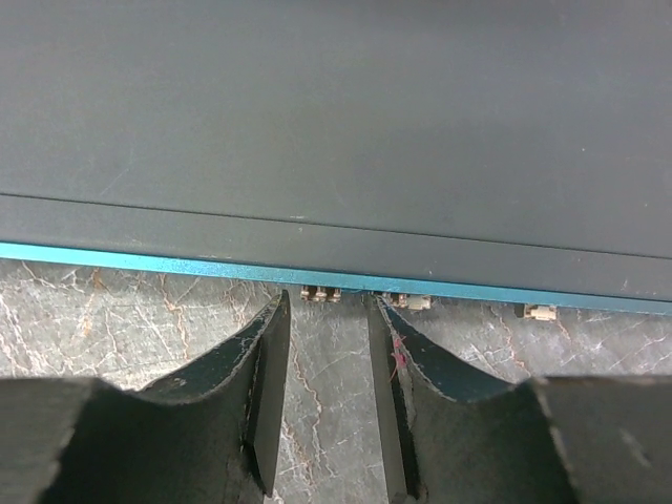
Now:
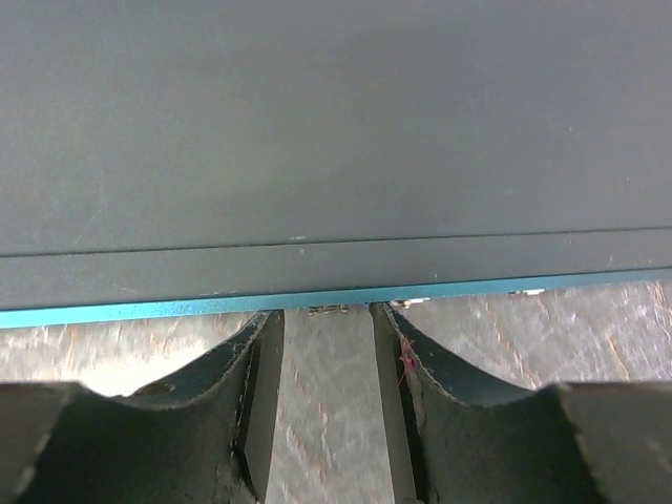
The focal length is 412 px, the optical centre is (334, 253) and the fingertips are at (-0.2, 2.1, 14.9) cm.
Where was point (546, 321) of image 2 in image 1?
[567, 346]
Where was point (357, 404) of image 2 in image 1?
[354, 400]
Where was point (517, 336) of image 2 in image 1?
[533, 356]
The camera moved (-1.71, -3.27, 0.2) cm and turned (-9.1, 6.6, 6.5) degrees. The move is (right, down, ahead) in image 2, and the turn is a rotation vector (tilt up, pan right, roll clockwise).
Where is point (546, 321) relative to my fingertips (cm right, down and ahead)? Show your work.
In image 1: (567, 346)
Lens distortion: small
With the camera's turn undone = (567, 346) rotated by (9.1, -6.6, -6.5) degrees = (509, 254)
Disparity in y = 254 - 321 = -67 px
Pixels from centre = 254 - 253 = 1 px
Depth = (focal length * move down - pixels from centre * move ahead) / disparity = (412 * (-3.27) - 1 * 0.2) / (-67) = (-1347.24 - 0.2) / (-67) = -1347.44 / (-67) = 20.1 cm
Right of the camera: about 10.5 cm
Down from the camera: about 3.4 cm
From the fingertips = (right, down, depth) - fingertips = (10.5, 3.4, 20.1) - (-0.2, 2.1, 14.9) = (10.7, 1.3, 5.2) cm
Between the fingers? no
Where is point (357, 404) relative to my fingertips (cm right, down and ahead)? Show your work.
In image 1: (354, 400)
Lens distortion: small
With the camera's turn undone = (354, 400) rotated by (9.1, -6.6, -6.5) degrees = (319, 329)
Disparity in y = 329 - 404 = -75 px
Pixels from centre = 329 - 253 = 76 px
Depth = (focal length * move down - pixels from centre * move ahead) / disparity = (412 * (-3.27) - 76 * 0.2) / (-75) = (-1347.24 - 15.2) / (-75) = -1362.44 / (-75) = 18.2 cm
Right of the camera = (x - centre x) * depth / focal length = (357 - 334) * 18.2 / 412 = 1.0 cm
Down from the camera = (y - centre y) * depth / focal length = (404 - 253) * 18.2 / 412 = 6.7 cm
From the fingertips = (right, down, depth) - fingertips = (1.0, 6.7, 18.2) - (-0.2, 2.1, 14.9) = (1.2, 4.6, 3.3) cm
Between the fingers? no
